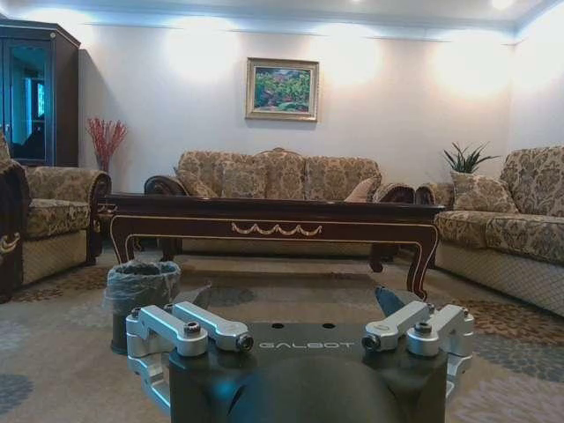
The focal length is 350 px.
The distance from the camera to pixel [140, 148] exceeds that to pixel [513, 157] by 1.11 meters.
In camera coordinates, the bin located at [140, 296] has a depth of 1.10 meters.
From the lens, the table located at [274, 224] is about 1.75 meters away.
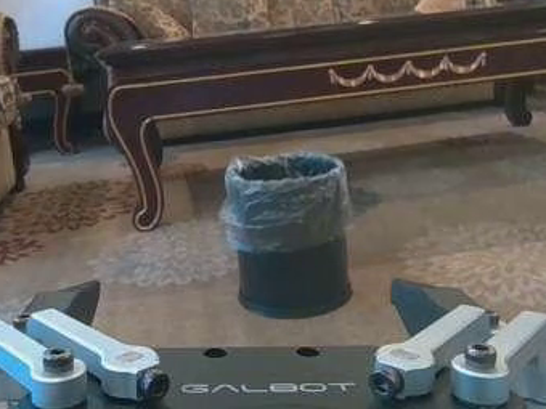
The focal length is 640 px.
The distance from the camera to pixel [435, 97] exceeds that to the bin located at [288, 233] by 1.83 meters.
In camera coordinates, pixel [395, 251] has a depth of 1.49 meters.
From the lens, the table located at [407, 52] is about 1.77 meters away.
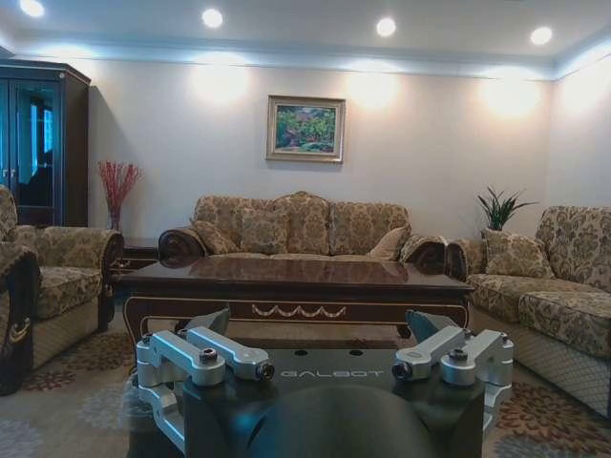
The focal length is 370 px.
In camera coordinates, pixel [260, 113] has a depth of 3.80 meters.
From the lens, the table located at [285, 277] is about 1.89 meters away.
